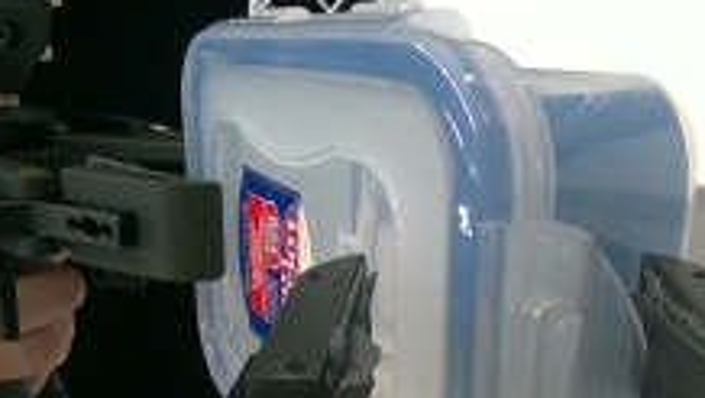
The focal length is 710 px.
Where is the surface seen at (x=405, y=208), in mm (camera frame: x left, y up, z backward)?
(-7, -1, -90)

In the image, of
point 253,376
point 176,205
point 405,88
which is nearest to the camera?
point 253,376

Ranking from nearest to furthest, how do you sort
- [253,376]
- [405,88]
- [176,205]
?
1. [253,376]
2. [405,88]
3. [176,205]

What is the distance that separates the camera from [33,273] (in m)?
0.232

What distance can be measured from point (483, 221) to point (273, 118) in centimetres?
7.2

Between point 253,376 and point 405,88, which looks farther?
point 405,88

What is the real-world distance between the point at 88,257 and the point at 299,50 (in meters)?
0.087

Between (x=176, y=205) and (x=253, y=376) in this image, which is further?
(x=176, y=205)

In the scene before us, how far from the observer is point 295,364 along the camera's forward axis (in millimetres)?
70

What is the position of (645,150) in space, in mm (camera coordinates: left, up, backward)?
(-42, 7, -98)

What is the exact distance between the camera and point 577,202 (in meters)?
0.092

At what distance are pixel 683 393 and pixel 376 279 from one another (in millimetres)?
42

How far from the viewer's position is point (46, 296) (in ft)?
0.768

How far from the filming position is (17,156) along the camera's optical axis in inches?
8.83

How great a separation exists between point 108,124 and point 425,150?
190 mm

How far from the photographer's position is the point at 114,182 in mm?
170

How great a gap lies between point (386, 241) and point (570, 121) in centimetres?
2.9

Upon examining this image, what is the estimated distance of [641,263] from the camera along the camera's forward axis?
0.314 ft

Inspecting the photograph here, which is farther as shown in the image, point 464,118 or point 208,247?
point 208,247

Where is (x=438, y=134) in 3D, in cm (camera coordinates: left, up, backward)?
(-1.0, 0.7, -8.3)

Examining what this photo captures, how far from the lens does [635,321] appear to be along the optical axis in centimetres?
9.2

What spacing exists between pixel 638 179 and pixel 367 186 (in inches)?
1.53

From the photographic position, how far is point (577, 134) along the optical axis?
0.298 feet
